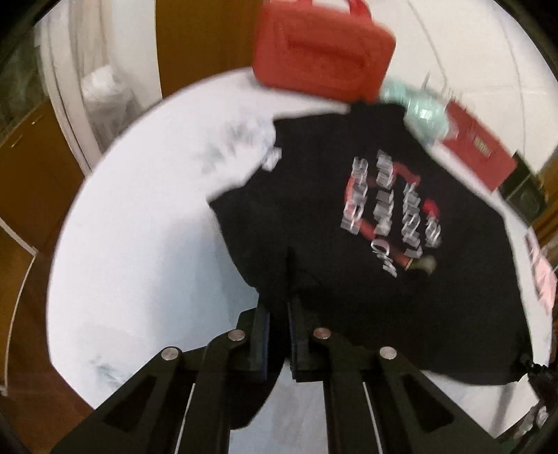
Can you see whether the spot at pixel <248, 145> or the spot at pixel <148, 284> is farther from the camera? spot at pixel <248, 145>
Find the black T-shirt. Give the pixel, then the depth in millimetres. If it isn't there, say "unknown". <314, 196>, 192 millimetres
